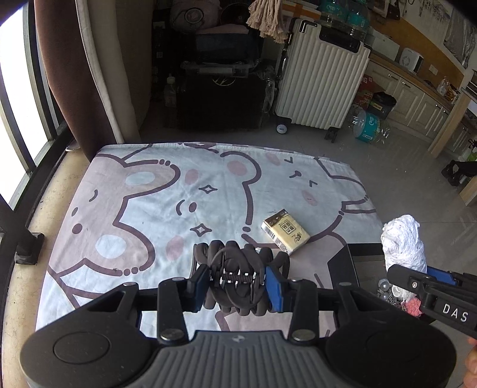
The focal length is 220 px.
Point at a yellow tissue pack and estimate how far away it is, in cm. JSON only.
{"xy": [286, 231], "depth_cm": 38.4}
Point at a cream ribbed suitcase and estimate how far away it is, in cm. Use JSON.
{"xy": [320, 89], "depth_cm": 79.5}
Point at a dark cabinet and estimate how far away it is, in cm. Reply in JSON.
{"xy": [220, 98], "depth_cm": 76.1}
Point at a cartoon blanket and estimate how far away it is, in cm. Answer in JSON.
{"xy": [143, 209], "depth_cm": 40.3}
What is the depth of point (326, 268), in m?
0.381
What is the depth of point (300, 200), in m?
0.476
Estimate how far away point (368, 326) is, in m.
0.058
